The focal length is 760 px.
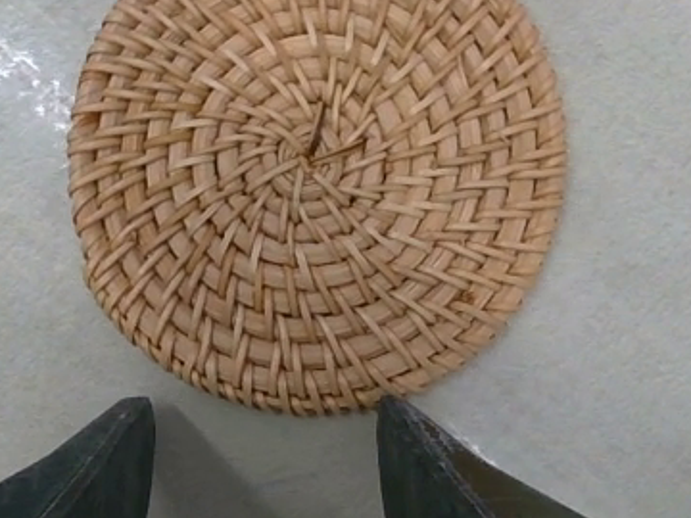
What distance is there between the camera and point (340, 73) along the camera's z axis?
0.499 feet

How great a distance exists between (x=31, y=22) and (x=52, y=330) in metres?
0.063

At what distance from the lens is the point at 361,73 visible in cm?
15.3

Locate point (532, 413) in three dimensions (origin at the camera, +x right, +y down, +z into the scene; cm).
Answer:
(3.7, 3.1, 15.4)

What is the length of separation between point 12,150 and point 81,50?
2.5cm

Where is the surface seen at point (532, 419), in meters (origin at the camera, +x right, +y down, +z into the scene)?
(0.037, 0.032, 0.154)

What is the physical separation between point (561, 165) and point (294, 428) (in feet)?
0.244

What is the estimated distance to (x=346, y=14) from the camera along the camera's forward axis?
15.2 centimetres

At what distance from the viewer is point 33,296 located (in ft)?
0.489

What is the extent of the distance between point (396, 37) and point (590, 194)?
50mm

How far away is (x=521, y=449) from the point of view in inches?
6.04

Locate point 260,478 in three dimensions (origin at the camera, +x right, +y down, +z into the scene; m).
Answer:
(-0.017, 0.045, 0.150)

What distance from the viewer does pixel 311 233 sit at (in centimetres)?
15.0

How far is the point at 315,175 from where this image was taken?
150 millimetres

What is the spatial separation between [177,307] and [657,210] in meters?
0.097

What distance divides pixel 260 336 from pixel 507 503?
0.226 feet

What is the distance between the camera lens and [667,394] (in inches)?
6.14

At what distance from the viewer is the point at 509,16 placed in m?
0.156
